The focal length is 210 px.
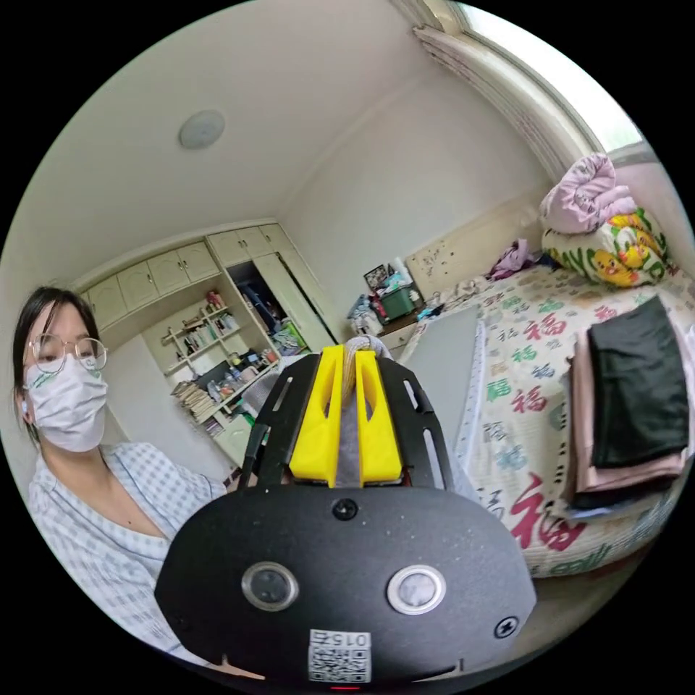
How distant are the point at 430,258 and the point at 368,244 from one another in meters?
0.959

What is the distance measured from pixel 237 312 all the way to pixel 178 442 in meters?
2.125

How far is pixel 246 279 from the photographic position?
300.7cm

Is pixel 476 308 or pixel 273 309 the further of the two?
pixel 273 309

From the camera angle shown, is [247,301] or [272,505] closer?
[272,505]

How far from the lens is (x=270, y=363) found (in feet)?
8.899

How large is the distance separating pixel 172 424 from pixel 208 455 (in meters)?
0.675

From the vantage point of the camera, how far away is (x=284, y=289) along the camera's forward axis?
313.2 centimetres

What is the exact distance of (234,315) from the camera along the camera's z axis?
2.955 m

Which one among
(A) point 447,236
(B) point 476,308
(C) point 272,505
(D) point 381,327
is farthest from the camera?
(D) point 381,327

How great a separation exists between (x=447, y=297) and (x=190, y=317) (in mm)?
3651

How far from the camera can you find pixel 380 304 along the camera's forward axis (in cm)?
271.1

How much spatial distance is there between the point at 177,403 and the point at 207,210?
2.758 m

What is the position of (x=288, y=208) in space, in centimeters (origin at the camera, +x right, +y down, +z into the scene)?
(-113.7, -268.8, 315.8)

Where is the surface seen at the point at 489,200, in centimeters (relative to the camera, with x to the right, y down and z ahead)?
(160.2, -174.9, 161.7)

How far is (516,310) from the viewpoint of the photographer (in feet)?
3.475

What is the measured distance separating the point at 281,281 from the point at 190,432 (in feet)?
8.874

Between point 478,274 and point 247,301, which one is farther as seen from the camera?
point 247,301

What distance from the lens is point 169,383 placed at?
225.0cm

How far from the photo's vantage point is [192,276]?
2.250m

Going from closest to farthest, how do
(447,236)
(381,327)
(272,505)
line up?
1. (272,505)
2. (447,236)
3. (381,327)

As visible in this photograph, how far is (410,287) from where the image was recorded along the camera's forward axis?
263.0 centimetres

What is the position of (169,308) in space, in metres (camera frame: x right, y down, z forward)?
(-2.630, -0.662, 2.272)
